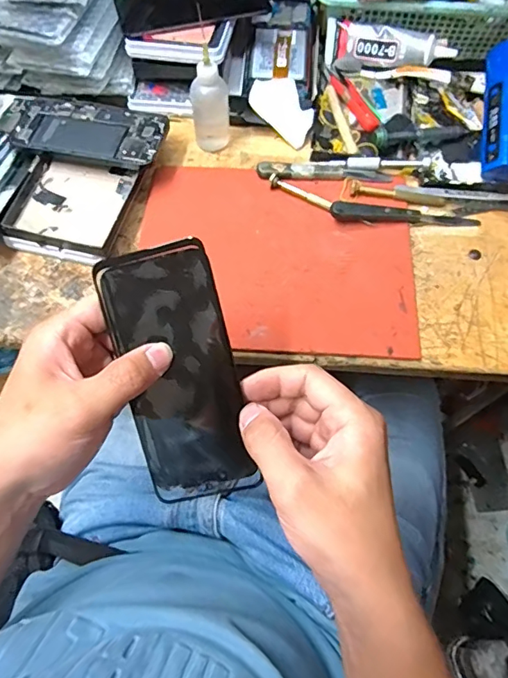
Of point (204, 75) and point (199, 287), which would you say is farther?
point (204, 75)

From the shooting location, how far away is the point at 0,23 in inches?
18.49

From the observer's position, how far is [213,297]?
291 mm

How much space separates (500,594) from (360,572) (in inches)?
29.27

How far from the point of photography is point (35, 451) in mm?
259

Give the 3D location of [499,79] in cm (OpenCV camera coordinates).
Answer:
(23.2, -24.4, 46.2)

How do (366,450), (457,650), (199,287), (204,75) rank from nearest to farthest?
(366,450) < (199,287) < (204,75) < (457,650)

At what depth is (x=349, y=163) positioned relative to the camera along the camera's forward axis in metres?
0.488

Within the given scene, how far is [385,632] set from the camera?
9.68 inches

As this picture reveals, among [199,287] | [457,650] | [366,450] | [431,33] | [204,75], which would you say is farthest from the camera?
[457,650]

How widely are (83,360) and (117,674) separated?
0.593 feet

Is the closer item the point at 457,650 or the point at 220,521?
the point at 220,521

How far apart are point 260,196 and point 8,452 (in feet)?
1.075

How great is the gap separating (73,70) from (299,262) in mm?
297

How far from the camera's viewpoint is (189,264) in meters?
0.289

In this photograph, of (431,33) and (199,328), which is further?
(431,33)

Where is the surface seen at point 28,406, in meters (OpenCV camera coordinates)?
(-0.123, 0.037, 0.267)

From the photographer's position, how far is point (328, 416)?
0.918 ft

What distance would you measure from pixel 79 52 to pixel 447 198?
15.12 inches

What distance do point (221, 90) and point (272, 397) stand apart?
319mm

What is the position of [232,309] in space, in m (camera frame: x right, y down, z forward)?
(-0.019, -0.026, 0.430)

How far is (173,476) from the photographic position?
0.311 m

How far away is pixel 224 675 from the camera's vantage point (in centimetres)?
30.0
